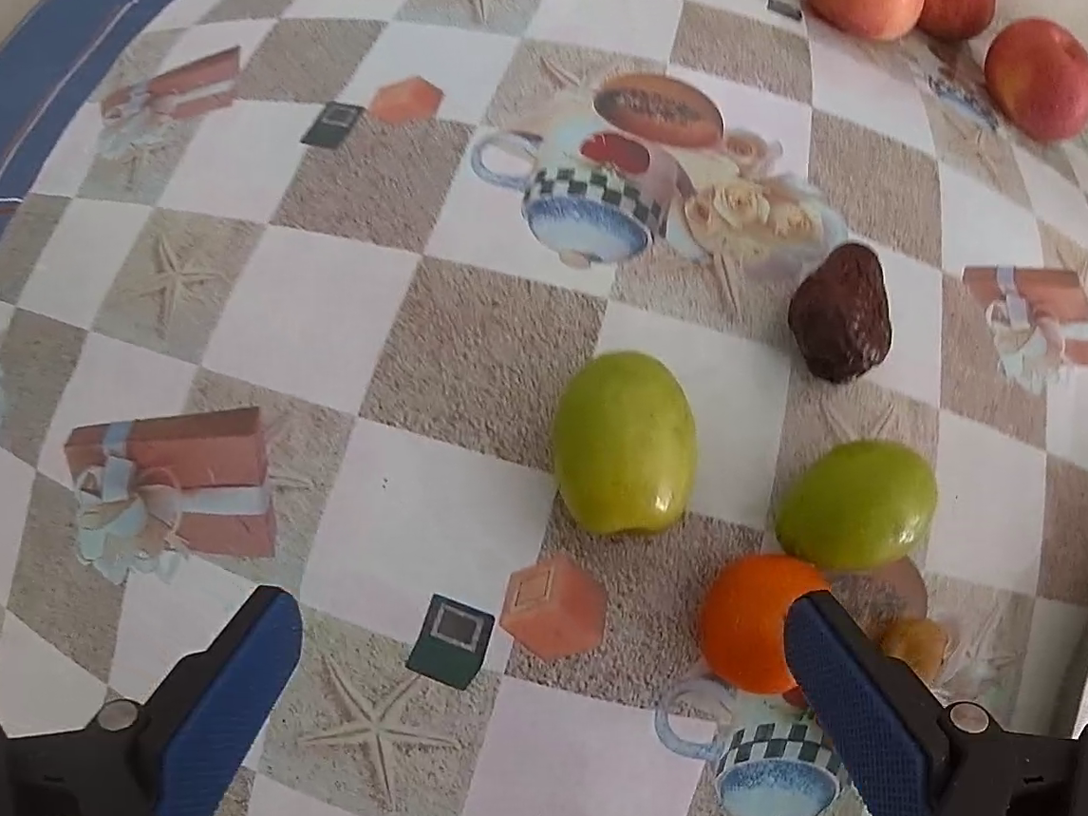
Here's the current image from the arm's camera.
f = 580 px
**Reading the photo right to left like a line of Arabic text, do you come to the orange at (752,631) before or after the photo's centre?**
Before

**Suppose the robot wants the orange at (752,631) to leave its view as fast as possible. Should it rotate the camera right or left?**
Left

